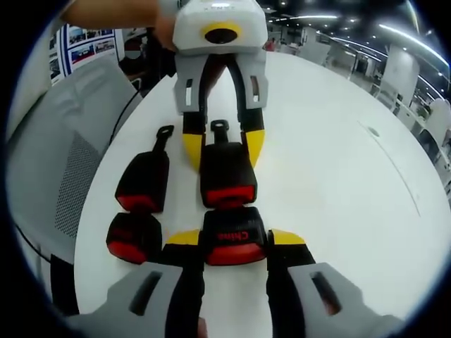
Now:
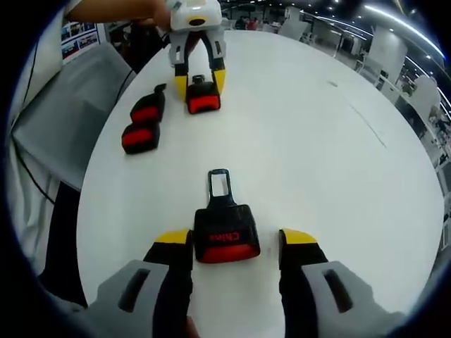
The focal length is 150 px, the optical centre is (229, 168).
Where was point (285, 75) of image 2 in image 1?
[329, 122]
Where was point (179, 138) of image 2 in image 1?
hidden
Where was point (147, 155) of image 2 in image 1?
hidden
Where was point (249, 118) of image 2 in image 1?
[298, 216]
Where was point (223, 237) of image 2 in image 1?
moved
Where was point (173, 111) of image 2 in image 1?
[185, 188]
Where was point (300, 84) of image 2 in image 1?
[346, 136]
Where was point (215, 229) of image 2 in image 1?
moved
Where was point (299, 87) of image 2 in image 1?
[346, 143]
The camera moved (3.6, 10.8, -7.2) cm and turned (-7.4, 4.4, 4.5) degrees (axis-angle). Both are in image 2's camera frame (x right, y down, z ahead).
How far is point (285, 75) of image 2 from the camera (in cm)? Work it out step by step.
In image 1: (329, 122)
Lens distortion: too large to triangulate
Estimated depth: about 34.2 cm
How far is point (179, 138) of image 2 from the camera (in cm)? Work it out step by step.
In image 1: hidden, so can't triangulate
Estimated depth: about 20.1 cm
